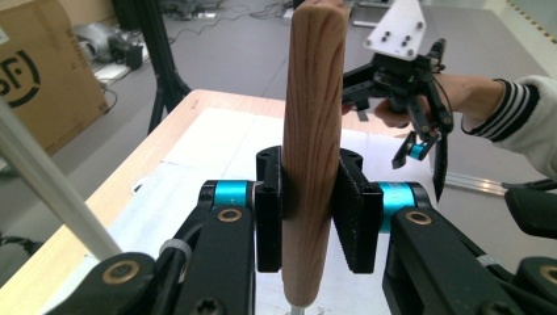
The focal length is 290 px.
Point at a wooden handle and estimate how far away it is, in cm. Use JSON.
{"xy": [319, 19], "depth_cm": 7.0}
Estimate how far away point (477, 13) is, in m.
3.198
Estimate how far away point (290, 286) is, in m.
0.120
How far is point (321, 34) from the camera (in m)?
0.072
